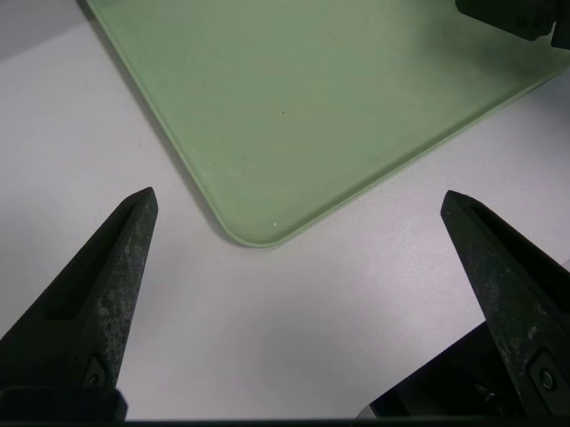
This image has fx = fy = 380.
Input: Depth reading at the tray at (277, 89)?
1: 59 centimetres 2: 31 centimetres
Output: 2
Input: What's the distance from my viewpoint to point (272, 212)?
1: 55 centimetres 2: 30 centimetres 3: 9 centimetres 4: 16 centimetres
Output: 2
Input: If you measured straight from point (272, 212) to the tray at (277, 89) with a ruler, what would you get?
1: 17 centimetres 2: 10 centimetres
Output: 2
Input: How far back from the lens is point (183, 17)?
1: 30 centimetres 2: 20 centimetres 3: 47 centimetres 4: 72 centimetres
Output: 1
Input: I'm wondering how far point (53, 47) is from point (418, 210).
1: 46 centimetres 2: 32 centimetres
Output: 2
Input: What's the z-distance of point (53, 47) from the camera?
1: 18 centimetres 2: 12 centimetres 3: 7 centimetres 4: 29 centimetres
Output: 4
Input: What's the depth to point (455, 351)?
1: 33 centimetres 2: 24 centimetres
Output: 1
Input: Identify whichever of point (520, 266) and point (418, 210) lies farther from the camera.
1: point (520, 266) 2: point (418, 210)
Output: 2
